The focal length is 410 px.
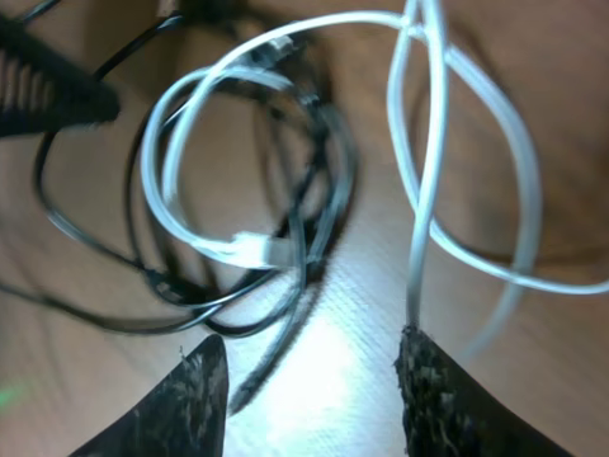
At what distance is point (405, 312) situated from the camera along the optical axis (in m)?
0.179

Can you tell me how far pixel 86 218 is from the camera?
0.261m

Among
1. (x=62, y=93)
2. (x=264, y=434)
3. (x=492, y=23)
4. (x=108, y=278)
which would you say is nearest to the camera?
(x=492, y=23)

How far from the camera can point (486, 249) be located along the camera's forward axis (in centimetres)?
16.5

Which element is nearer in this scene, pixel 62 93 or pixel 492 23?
pixel 492 23

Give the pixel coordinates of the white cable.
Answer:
(428, 166)

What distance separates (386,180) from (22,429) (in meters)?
0.317

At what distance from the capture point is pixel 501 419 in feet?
0.202

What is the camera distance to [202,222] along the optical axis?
22.3 cm

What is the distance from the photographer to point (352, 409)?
19.1 centimetres

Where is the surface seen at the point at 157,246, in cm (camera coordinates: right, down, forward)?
(-8.4, 1.1, 23.7)

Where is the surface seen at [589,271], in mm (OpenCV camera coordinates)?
(105, 16, 151)

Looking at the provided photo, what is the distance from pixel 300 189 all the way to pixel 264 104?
47mm

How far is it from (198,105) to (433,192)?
0.432ft

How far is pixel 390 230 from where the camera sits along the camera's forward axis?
18.1 cm

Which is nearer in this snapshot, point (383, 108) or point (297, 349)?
point (383, 108)

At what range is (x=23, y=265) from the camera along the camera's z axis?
29.1 cm
